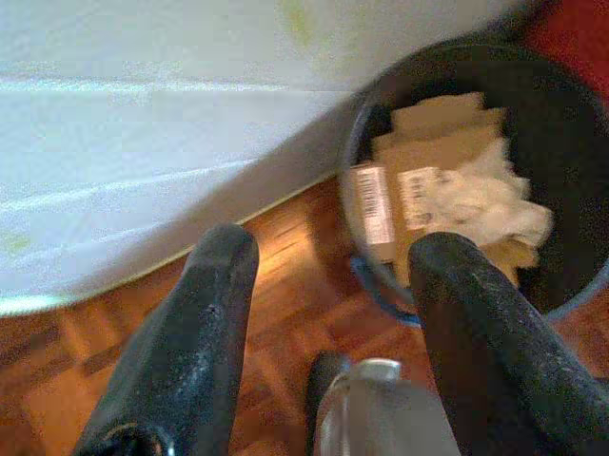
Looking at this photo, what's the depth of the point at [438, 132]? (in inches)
17.7 inches
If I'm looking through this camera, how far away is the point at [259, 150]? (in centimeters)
36.5 centimeters
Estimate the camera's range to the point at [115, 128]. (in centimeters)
21.1 centimeters
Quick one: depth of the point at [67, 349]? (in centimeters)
62.2 centimeters
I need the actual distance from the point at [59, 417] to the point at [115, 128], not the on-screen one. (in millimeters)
628 millimeters
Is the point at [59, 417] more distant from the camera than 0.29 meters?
yes
